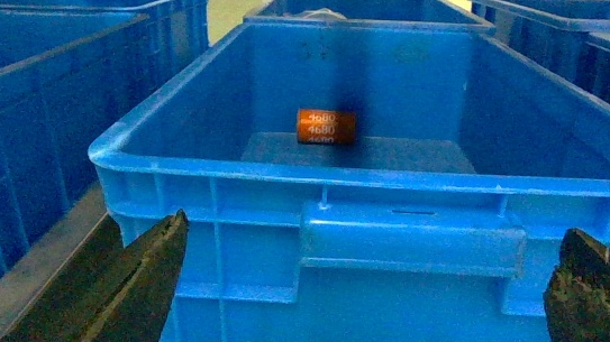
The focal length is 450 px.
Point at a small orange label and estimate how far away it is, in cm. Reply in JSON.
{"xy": [318, 126], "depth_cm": 60.3}
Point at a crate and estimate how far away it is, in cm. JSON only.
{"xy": [482, 156], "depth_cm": 53.5}
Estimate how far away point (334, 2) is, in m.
1.025
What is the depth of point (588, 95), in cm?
34.0
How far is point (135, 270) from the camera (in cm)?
8.1
